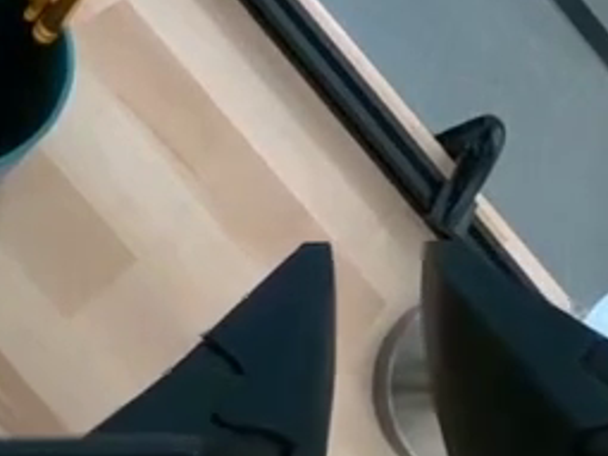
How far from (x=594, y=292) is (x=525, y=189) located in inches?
9.89

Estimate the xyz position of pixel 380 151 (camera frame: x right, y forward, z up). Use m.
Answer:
(0.044, 0.445, 0.044)

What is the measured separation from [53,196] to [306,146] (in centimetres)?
13.9

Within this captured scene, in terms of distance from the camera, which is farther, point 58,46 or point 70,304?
point 70,304

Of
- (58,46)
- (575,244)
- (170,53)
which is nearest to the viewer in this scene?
(58,46)

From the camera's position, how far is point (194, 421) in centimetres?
6.3

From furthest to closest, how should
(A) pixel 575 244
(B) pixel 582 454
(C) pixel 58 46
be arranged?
(A) pixel 575 244 → (C) pixel 58 46 → (B) pixel 582 454

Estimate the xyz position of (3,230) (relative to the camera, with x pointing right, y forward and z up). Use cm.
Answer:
(-14.2, 37.1, 0.0)

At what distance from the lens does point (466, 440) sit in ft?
0.29

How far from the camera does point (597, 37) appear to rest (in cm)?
170.0

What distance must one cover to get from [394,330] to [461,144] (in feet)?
0.38

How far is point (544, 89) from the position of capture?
161.3 cm

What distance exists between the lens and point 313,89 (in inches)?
17.48

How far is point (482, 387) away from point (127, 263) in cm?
32.7

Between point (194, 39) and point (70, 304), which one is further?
point (194, 39)

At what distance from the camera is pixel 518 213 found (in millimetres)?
1532

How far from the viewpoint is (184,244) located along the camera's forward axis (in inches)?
15.89

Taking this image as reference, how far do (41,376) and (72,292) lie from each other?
0.04 m

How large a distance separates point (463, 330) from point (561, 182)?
158.9cm

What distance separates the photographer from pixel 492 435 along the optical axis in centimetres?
8.0

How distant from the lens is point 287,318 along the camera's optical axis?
0.08 meters

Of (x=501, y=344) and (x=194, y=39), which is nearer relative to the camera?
(x=501, y=344)

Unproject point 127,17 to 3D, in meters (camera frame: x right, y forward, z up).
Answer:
(-0.095, 0.410, 0.113)
